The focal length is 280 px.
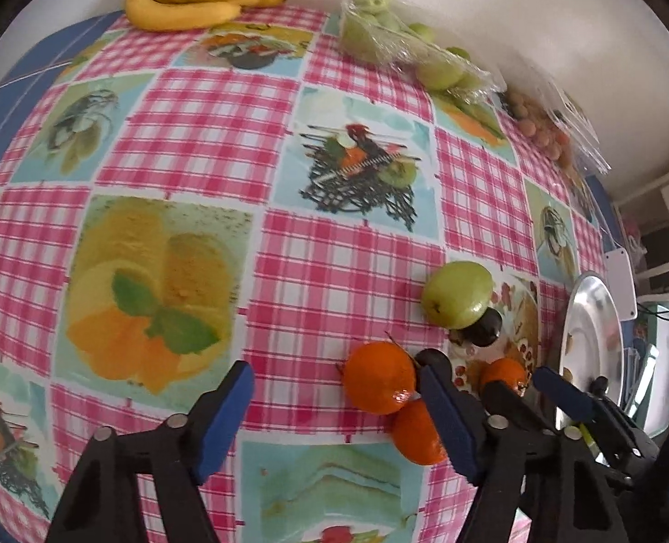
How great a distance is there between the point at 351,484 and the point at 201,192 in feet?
0.644

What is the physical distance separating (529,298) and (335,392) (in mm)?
193

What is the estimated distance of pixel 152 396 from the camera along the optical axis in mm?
114

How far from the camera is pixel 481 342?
0.166m

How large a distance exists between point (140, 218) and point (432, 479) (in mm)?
251

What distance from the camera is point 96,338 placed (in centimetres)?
11.2

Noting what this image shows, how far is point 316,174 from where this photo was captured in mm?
177

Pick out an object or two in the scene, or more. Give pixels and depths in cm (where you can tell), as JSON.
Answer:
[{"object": "dark plum", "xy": [486, 326], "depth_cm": 16.3}, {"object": "green apple", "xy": [456, 294], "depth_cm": 14.5}, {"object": "steel dish", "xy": [591, 333]}]

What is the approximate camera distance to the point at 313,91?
0.197 metres

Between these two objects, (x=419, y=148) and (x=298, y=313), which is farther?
(x=419, y=148)

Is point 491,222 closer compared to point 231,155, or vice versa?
point 231,155

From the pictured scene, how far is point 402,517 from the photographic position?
0.129m

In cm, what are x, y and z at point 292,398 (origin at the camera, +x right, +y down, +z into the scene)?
(-2.2, 6.7, 13.7)

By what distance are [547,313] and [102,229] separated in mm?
368

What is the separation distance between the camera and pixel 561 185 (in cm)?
29.1

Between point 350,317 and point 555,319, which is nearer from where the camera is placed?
point 350,317

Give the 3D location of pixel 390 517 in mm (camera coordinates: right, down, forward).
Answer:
(37, 159, 127)

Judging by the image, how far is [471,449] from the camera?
61 millimetres
